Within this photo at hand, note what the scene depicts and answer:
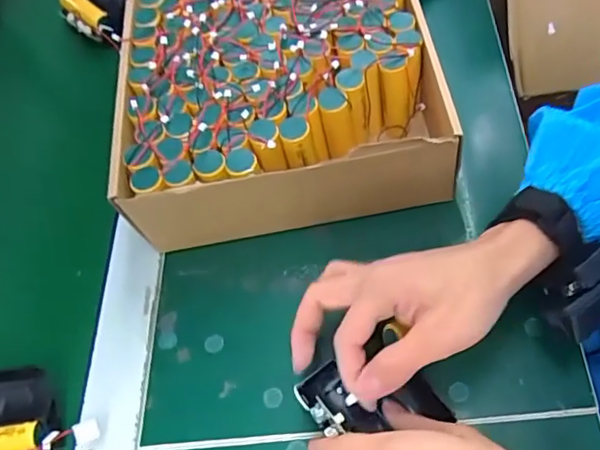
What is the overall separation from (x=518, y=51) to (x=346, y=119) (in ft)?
0.629

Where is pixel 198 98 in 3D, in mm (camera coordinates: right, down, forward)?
(-73, -92, 418)

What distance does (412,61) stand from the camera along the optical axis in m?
0.413

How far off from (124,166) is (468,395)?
0.918 ft

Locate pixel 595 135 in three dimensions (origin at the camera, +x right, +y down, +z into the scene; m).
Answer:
(0.179, -0.054, 0.309)

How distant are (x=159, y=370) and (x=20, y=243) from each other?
64.2 centimetres

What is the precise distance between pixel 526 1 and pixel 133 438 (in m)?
0.465

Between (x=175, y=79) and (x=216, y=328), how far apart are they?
188mm

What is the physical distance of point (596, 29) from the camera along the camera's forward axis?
1.514 ft

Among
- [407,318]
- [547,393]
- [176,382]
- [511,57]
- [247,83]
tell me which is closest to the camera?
[407,318]

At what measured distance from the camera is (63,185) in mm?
907

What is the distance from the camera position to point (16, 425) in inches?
14.17

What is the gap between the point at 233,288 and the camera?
1.352 feet

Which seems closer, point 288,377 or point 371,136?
point 288,377

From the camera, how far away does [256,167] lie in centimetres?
37.3

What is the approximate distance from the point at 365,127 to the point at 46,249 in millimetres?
700

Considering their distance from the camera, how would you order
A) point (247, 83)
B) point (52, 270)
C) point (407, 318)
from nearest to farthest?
point (407, 318) < point (247, 83) < point (52, 270)

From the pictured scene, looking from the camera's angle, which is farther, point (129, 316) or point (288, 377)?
point (129, 316)

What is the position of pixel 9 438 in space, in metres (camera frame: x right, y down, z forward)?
(-0.181, 0.135, 0.356)

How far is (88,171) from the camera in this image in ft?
2.980

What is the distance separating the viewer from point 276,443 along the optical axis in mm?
344

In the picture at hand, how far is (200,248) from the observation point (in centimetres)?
43.6

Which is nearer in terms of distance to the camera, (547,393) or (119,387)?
(547,393)
